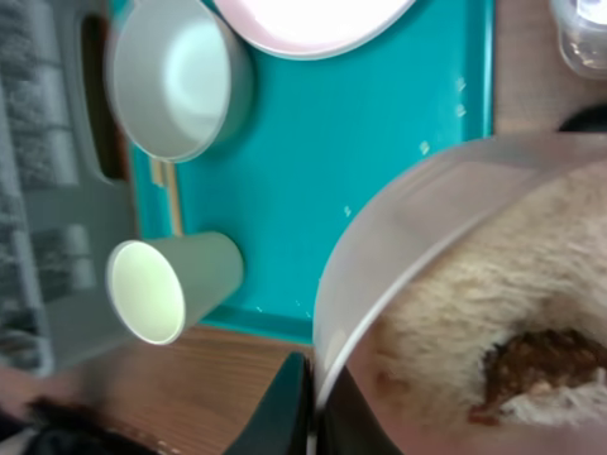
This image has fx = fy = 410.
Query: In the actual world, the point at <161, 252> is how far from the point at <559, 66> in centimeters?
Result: 27.2 cm
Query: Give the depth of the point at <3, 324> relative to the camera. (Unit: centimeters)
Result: 47.3 cm
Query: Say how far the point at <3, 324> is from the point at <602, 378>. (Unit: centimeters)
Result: 56.2 cm
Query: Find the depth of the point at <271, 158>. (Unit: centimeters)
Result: 32.5 cm
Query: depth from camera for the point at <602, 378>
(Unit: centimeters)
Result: 12.4 cm
